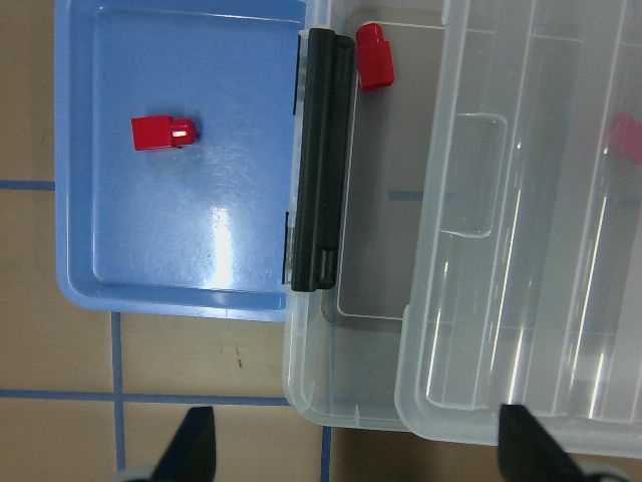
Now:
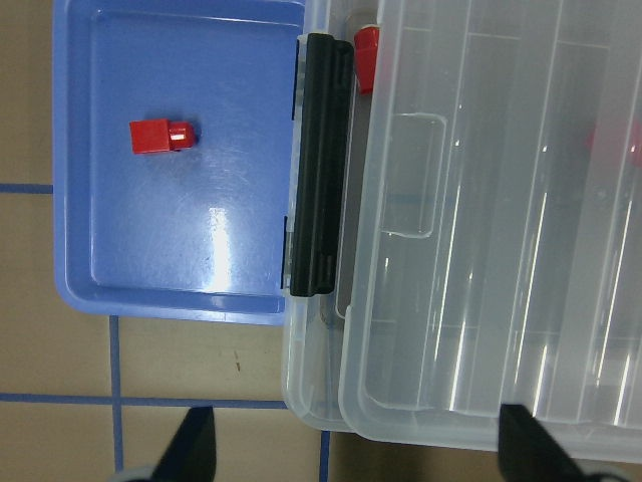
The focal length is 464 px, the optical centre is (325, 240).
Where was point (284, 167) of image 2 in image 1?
[285, 164]
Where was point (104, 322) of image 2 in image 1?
[106, 319]
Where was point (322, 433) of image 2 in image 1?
[324, 429]
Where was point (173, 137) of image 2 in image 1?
[174, 133]
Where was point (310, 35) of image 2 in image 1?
[311, 30]
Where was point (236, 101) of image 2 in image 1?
[237, 98]
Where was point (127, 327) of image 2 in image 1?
[129, 324]
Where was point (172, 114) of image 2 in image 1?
[173, 111]
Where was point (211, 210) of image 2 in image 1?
[212, 207]
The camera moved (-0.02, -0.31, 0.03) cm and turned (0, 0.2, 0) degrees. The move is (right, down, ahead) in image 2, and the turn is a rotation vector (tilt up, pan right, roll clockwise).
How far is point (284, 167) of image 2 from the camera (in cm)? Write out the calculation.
In image 1: (285, 164)
Lens distortion: small
Without the rotation = (285, 164) rotated by (0, -0.2, 0) degrees = (283, 164)
Disparity in y = 164 - 167 = -3 px, too small to triangulate
Depth ≈ 49.1 cm
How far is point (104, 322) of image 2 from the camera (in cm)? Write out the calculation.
In image 1: (106, 319)
Lens distortion: small
Without the rotation = (106, 319) rotated by (0, -0.2, 0) degrees = (104, 319)
Disparity in y = 319 - 322 = -3 px, too small to triangulate
Depth ≈ 51.3 cm
